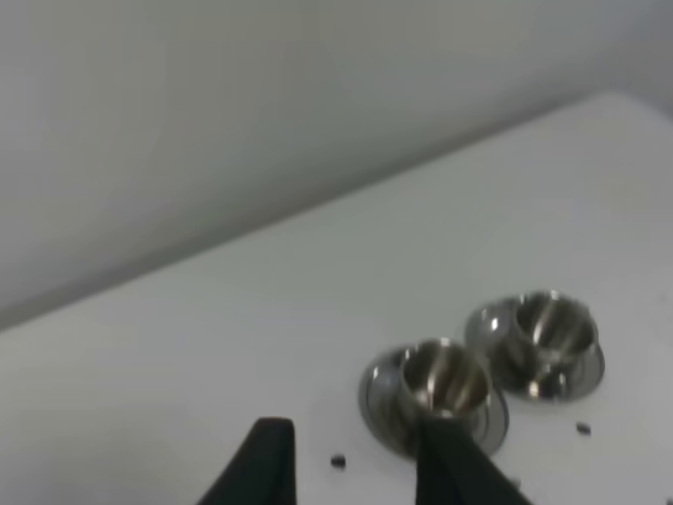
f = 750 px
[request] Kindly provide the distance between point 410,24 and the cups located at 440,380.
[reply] It comes to 30.1 cm.
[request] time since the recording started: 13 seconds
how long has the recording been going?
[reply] it's been going for 13 seconds.
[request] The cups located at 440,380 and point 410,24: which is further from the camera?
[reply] Point 410,24 is further.
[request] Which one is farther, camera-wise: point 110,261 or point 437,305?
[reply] Point 110,261 is further.
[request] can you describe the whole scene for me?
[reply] two shiny metal cups sit on matching round saucers on a plain white surface. a few small dark bits are scattered around them, and dark gripper fingers poke in from the bottom edge. behind it all is a plain grey wall.
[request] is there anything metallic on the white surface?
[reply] yes, there is
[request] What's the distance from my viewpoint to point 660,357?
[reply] Roughly 49.5 cm from the viewpoint.
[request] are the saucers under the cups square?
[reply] no, they're round
